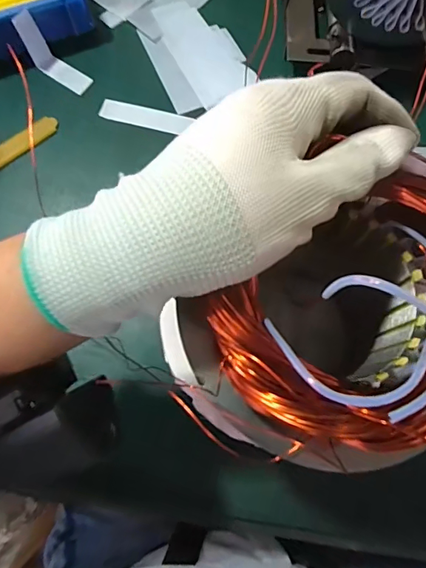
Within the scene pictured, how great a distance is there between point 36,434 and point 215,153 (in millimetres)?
146

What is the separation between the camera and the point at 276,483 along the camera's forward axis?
347 millimetres

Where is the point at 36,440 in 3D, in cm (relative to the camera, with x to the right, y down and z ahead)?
(-7.7, 6.5, 20.9)

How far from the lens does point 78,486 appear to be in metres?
0.308

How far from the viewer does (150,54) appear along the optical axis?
0.438 metres

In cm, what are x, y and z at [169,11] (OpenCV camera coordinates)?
(-4.8, -30.8, 44.8)

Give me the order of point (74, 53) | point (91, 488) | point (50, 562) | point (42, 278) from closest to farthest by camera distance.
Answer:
1. point (42, 278)
2. point (91, 488)
3. point (74, 53)
4. point (50, 562)

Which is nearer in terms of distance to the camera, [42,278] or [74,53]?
[42,278]

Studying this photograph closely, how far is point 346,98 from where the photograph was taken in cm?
17.1

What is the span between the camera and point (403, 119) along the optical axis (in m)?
0.192

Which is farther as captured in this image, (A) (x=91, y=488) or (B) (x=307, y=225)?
(A) (x=91, y=488)

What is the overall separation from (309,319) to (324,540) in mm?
154

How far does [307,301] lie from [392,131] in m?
0.206

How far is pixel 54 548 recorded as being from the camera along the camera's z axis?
0.538m

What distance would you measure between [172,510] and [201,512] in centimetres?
2.0

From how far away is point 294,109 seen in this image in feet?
0.520

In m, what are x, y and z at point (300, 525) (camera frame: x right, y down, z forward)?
(0.064, 0.168, 0.340)

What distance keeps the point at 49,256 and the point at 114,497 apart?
0.217 meters

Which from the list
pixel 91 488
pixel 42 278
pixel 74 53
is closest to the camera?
pixel 42 278

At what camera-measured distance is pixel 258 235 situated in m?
0.154

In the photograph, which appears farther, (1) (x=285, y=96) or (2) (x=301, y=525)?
(2) (x=301, y=525)

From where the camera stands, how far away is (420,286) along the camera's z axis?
0.221 meters
